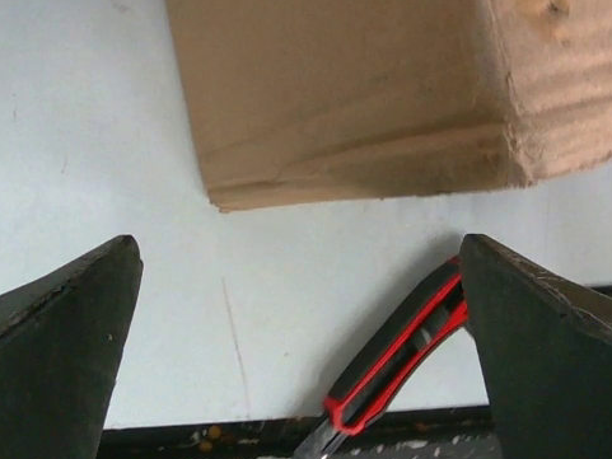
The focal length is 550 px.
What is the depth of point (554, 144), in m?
0.110
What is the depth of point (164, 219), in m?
0.276
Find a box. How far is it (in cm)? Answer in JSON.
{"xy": [444, 29], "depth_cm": 11.6}
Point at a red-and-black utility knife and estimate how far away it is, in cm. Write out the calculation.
Position in the image: (429, 314)
Edges: (355, 358), (395, 394)
Apparent span = √((395 − 355)² + (394 − 358)²) = 54 px
True span ≈ 3.2 cm
Depth = focal length × true span ÷ apparent span = 550 × 3.2 ÷ 54 = 32.6 cm
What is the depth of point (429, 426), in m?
0.353
